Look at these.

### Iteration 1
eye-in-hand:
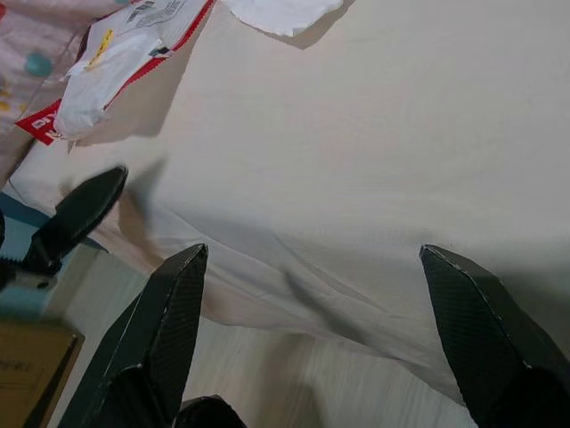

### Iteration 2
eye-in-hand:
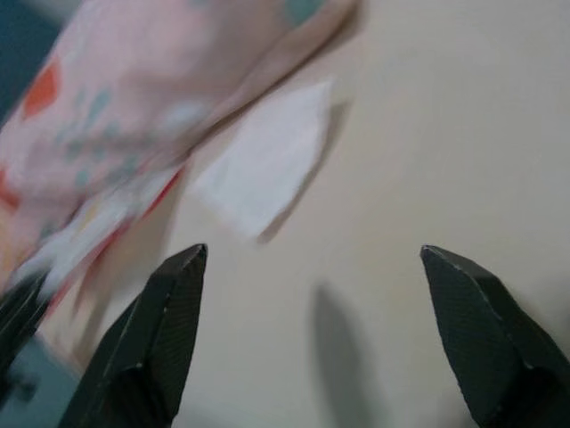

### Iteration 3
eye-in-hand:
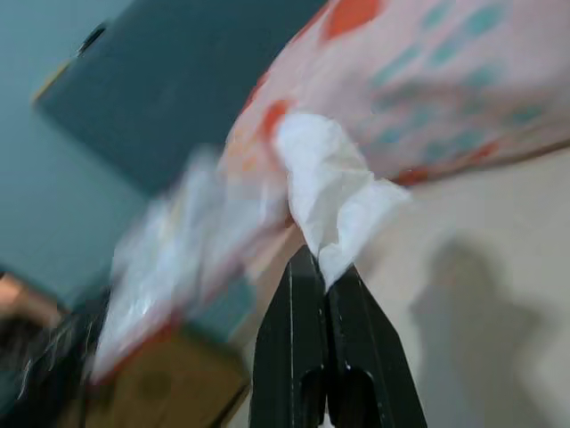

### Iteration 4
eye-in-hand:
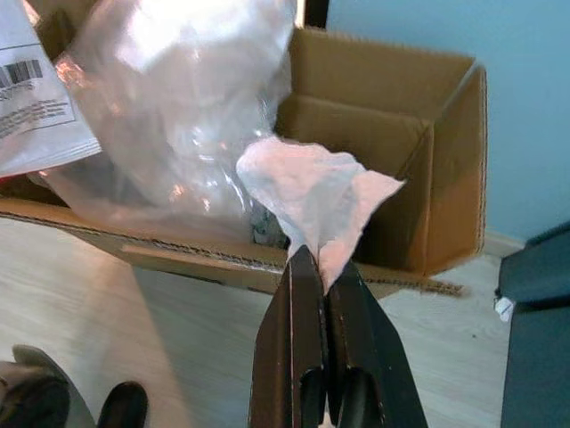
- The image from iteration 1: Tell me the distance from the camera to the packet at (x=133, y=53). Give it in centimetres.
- 24.1 cm
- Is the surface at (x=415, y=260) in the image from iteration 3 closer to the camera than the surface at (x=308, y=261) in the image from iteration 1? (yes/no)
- No
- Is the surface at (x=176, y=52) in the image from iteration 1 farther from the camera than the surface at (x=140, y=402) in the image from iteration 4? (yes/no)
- No
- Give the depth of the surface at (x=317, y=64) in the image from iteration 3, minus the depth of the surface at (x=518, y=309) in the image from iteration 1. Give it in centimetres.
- 19.9 cm
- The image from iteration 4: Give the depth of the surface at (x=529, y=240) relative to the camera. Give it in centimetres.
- 61.1 cm
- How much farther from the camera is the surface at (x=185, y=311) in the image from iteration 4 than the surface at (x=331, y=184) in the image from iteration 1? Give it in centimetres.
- 45.9 cm
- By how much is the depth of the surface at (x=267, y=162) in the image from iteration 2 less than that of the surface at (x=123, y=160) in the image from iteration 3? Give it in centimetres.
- 65.6 cm
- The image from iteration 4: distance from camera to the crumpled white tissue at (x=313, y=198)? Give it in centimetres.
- 10.0 cm
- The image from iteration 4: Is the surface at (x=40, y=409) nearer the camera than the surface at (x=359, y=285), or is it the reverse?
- The surface at (x=359, y=285)
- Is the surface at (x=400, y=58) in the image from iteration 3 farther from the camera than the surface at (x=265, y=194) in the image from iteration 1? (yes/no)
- Yes
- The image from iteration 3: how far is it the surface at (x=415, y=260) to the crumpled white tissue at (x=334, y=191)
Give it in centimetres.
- 13.0 cm
